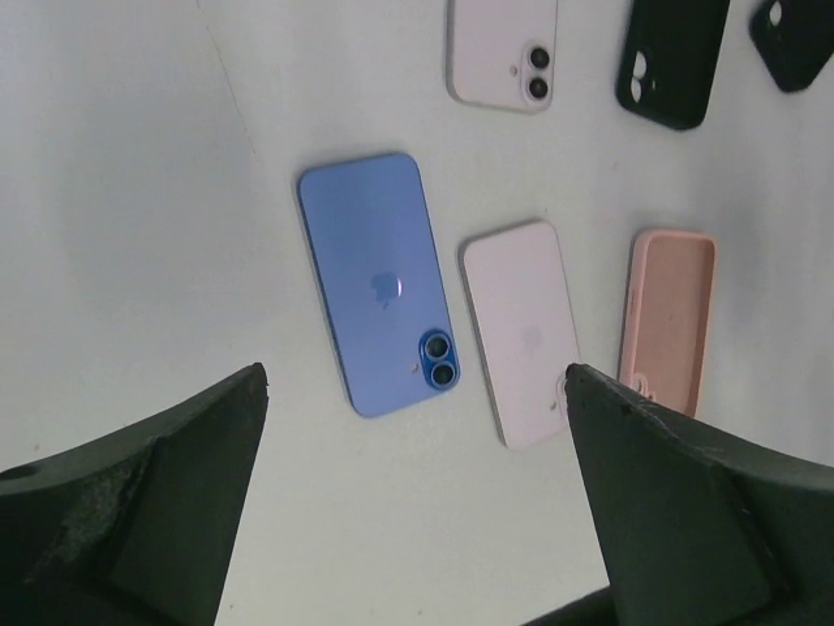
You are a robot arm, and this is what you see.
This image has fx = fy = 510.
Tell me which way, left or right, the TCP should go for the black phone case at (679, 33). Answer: Right, judging by the image.
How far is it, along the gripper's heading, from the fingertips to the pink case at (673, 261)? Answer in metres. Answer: 0.190 metres.
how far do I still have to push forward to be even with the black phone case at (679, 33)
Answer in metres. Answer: Around 0.293 metres to go.
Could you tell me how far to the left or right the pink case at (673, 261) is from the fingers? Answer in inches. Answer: About 7.5 inches right, I think.
